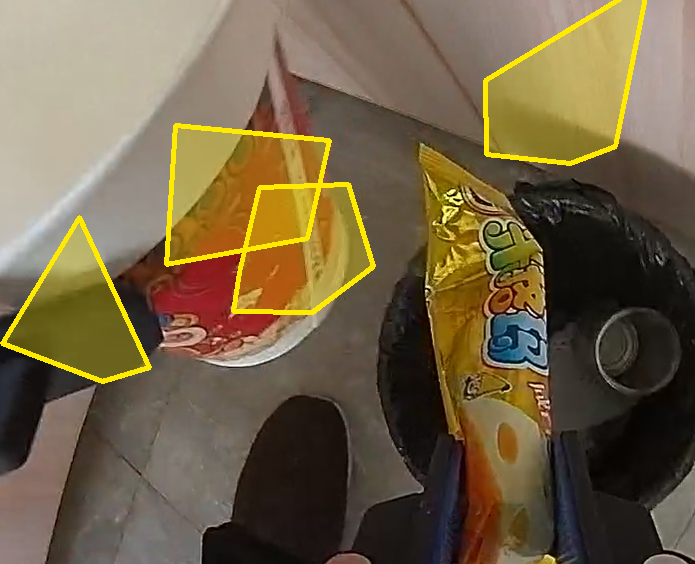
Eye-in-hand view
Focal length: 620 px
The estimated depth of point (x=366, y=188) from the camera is 649 millimetres.
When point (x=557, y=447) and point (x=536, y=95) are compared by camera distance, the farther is point (x=536, y=95).
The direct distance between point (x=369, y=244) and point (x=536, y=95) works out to 310 millimetres.
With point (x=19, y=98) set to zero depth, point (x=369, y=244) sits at 534 millimetres.
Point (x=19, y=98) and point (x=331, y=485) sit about 503 millimetres from each other.
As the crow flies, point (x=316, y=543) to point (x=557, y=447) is 465 millimetres.
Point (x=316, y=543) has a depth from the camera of 521 millimetres.
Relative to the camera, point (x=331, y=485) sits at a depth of 552 millimetres.
